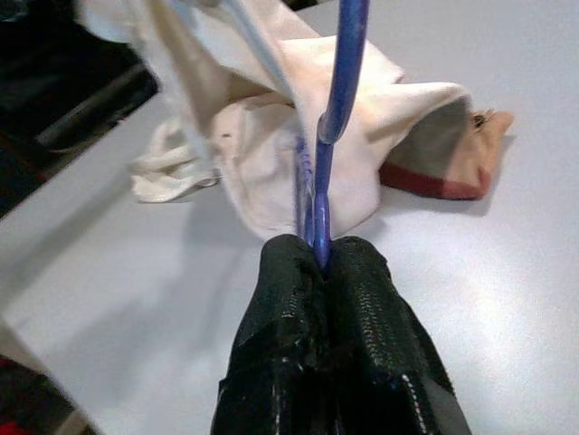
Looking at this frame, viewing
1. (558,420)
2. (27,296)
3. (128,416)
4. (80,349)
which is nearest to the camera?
(558,420)

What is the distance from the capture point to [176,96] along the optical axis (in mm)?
273

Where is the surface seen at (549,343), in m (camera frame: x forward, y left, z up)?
(0.155, -0.110, -0.054)

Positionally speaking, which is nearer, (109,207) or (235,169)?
(235,169)

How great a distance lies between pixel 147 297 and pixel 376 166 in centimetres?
20.2

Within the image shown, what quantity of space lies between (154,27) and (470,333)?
0.261 metres

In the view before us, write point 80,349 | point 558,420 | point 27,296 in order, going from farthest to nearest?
point 27,296, point 80,349, point 558,420

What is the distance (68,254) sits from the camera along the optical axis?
1.282 ft

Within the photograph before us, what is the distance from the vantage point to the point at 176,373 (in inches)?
8.90

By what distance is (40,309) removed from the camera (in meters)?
0.336

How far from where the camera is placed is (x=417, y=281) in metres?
0.201

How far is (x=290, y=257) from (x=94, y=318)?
0.913 feet

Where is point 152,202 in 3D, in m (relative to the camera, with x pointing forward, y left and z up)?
(0.397, 0.149, 0.012)

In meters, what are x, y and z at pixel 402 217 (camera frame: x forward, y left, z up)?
(0.237, -0.073, -0.002)

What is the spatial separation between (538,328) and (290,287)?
146mm

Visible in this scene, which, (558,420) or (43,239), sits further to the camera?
(43,239)

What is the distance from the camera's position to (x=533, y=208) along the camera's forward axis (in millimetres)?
204

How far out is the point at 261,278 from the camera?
0.246 ft

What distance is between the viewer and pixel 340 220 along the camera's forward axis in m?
0.238

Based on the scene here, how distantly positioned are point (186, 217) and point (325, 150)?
28.2cm

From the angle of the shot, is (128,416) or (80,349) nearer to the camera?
(128,416)

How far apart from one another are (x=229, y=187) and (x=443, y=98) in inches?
6.51

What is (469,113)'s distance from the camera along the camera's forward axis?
0.729 feet
